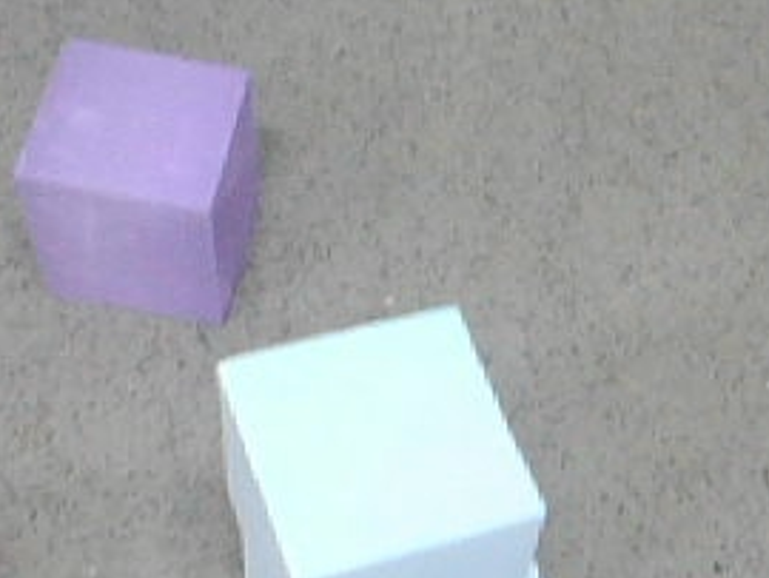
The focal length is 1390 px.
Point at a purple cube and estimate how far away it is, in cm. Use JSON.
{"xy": [140, 149], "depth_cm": 42.9}
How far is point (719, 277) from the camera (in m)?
0.51
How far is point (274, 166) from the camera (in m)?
0.51
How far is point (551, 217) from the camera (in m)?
0.51
